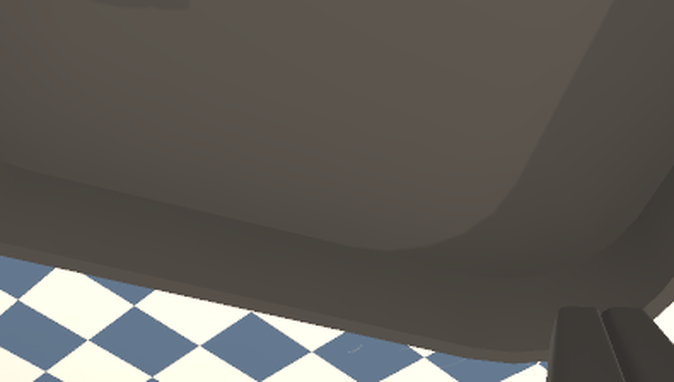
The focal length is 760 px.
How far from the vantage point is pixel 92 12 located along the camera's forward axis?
14.7 centimetres

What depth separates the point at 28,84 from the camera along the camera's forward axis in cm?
16.0

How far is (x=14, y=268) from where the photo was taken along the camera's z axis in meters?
0.203

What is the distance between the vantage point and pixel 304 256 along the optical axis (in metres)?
0.177
